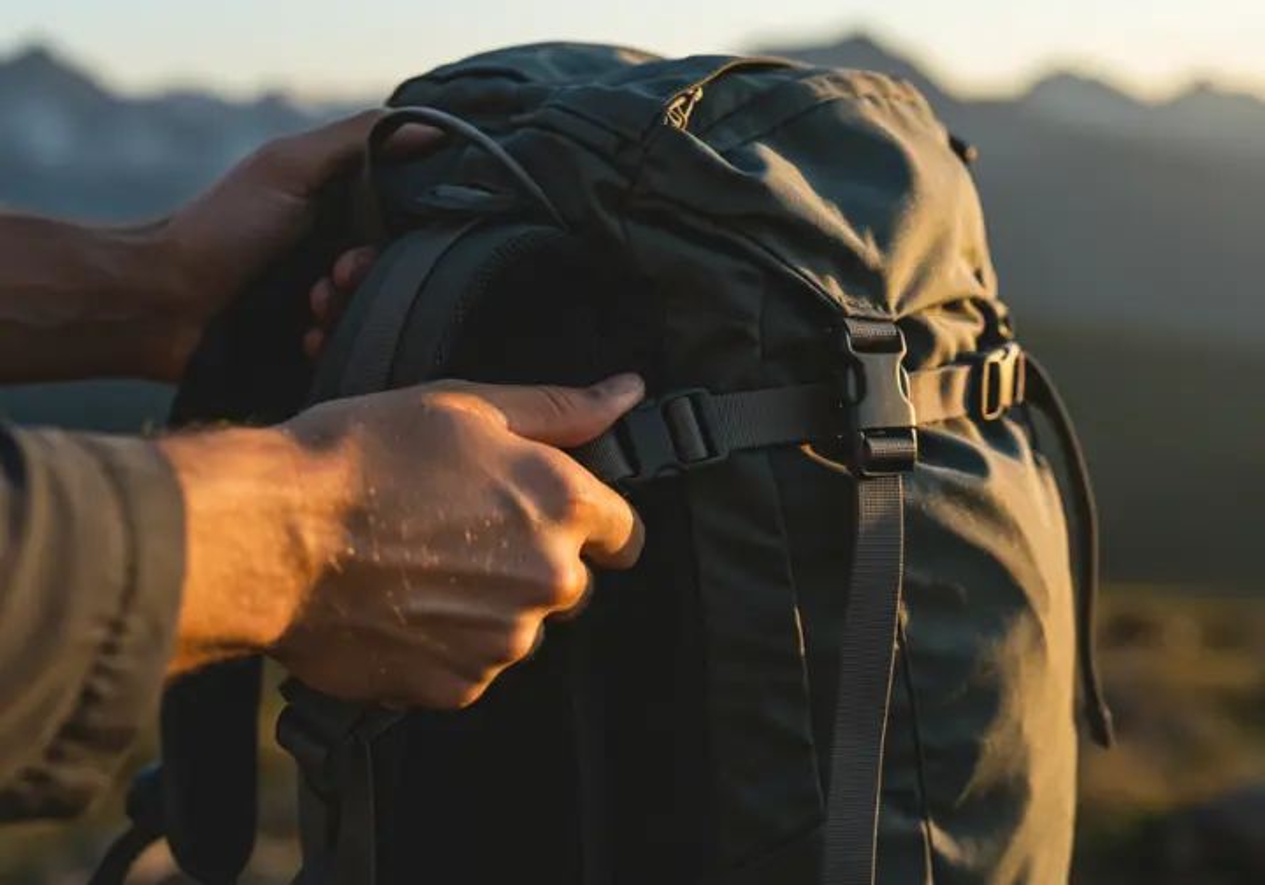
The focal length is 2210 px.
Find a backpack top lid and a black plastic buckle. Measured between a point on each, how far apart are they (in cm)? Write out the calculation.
Backpack top lid: at (722, 165), depth ≈ 84.9 cm
Black plastic buckle: at (875, 399), depth ≈ 85.2 cm
Difference across the image ≈ 10.8 cm
Depth difference = 85.2 - 84.9 = 0.3 cm
Distance = √(difference across the image² + depth difference²) = √(10.8² + 0.3²) = 10.8 cm
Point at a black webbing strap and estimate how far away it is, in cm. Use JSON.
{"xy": [784, 418], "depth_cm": 85.8}
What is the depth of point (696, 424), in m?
0.848
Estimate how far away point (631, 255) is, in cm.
86.2
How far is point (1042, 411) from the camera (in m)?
1.054
